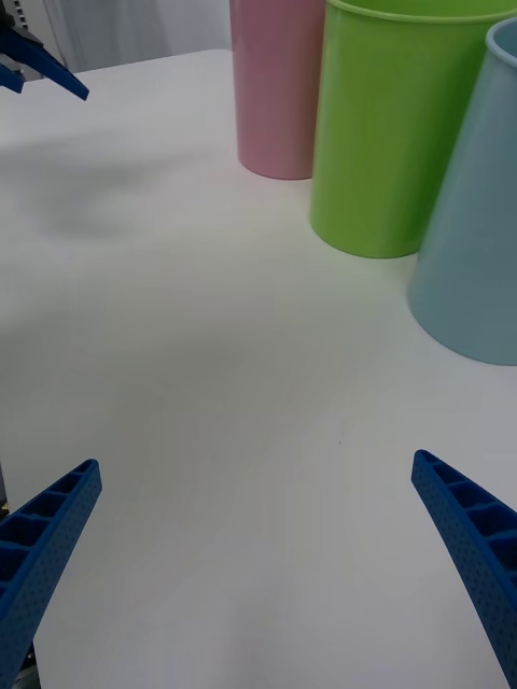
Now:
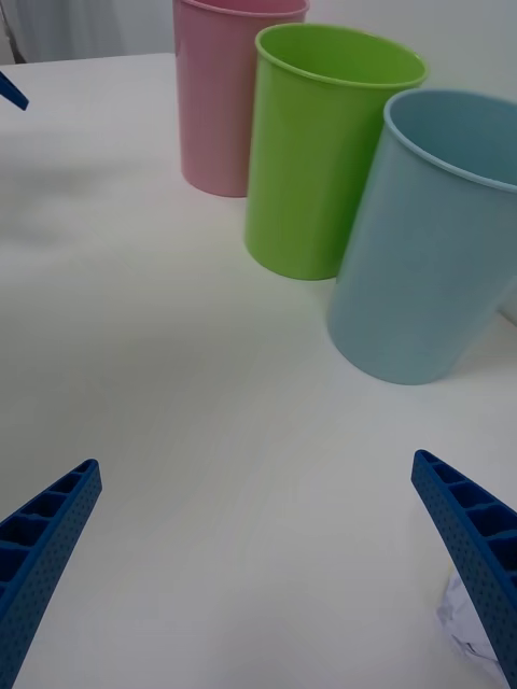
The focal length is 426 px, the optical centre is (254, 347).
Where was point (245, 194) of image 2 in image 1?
[309, 174]
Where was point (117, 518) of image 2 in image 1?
[195, 515]
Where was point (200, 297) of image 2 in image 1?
[268, 281]
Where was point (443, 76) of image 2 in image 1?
out of view
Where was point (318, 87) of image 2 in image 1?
[398, 29]
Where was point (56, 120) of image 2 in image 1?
[112, 120]
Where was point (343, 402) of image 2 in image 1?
[435, 386]
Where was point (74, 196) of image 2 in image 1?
[133, 190]
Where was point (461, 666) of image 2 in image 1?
out of view
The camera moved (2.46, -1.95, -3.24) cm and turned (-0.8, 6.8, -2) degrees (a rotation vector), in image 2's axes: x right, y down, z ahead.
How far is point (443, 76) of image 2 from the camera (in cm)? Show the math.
Same point in image 1: out of view, so can't triangulate
Depth by eye ~ 48.6 cm
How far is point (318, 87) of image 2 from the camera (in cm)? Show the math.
Same point in image 1: (398, 29)
Lens distortion: too large to triangulate
Depth by eye ~ 34.8 cm
